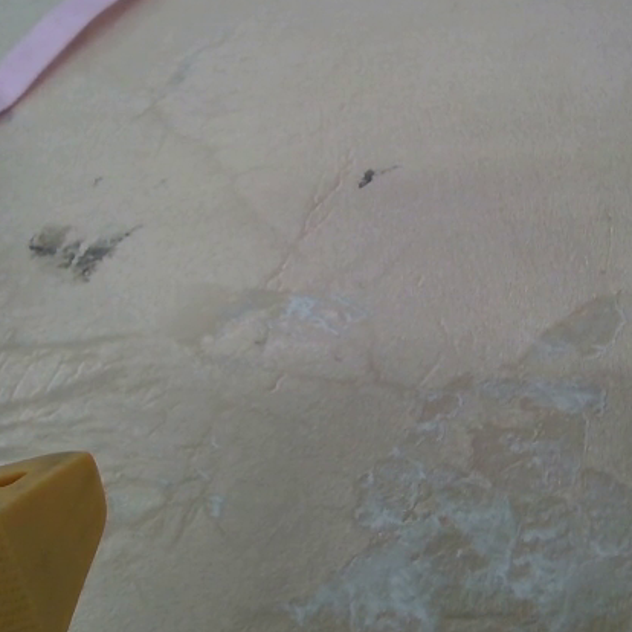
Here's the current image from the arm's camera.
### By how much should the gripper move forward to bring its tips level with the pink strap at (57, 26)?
Roughly 8.6 in.

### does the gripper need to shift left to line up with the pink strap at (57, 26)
Yes

